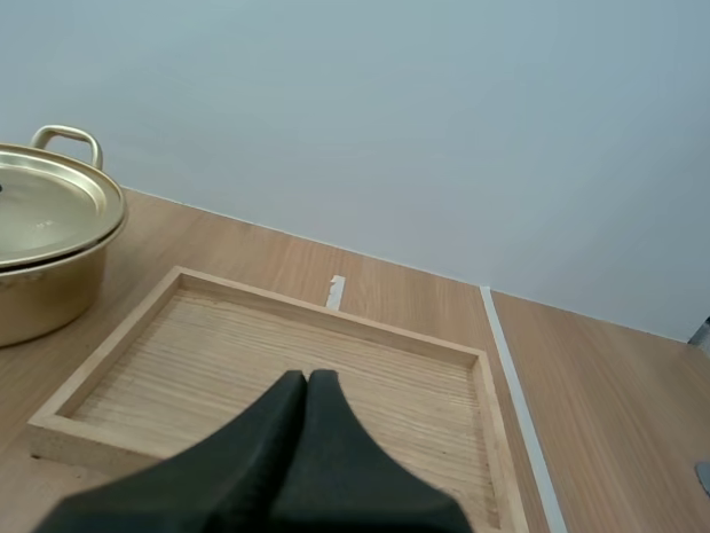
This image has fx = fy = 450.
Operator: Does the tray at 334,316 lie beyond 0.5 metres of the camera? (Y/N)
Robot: N
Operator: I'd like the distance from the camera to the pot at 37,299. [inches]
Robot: Depth: 10.4 inches.
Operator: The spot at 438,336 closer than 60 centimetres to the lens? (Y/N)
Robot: Y
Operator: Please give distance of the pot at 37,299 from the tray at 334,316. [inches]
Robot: approx 7.7 inches
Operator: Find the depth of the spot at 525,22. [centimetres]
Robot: 37.7 centimetres.
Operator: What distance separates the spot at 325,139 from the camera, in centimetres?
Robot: 44.3 centimetres or so.
